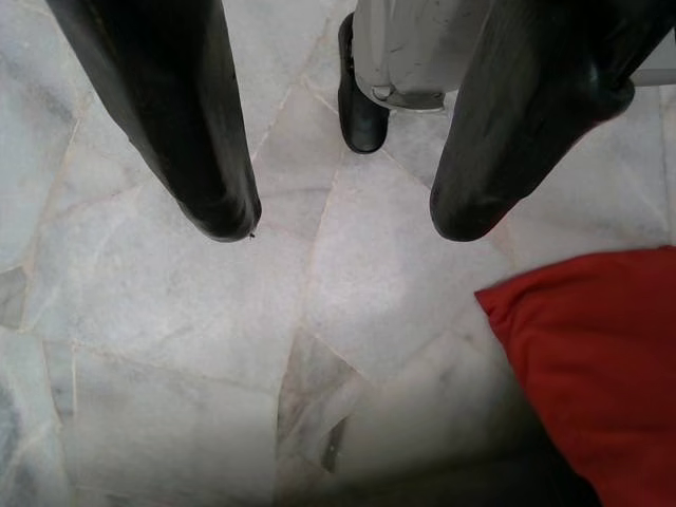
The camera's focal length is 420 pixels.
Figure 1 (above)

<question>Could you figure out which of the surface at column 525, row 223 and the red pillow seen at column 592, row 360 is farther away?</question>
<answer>the surface at column 525, row 223</answer>
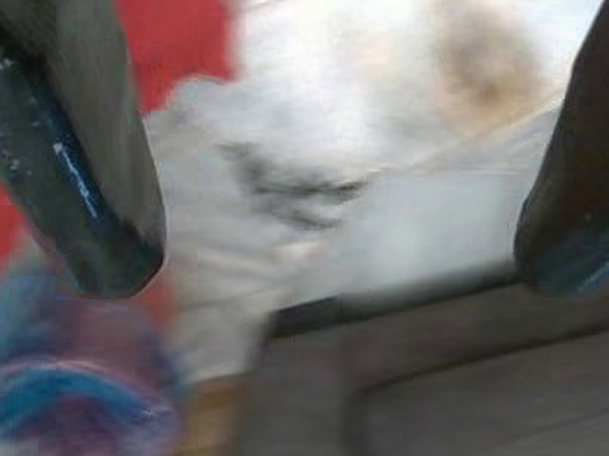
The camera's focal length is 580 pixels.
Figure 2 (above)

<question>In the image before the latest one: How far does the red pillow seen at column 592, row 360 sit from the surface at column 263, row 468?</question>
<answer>52.9 centimeters</answer>
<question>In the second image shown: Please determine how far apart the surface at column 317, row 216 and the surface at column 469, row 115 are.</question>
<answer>26.0 centimeters</answer>
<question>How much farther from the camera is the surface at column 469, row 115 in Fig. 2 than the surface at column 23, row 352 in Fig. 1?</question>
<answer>14.5 centimeters</answer>
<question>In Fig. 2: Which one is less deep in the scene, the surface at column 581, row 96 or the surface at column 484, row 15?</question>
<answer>the surface at column 581, row 96</answer>
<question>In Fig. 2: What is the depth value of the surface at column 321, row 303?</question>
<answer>99.7 centimeters</answer>
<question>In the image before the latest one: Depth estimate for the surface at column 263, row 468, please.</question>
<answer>69.8 centimeters</answer>
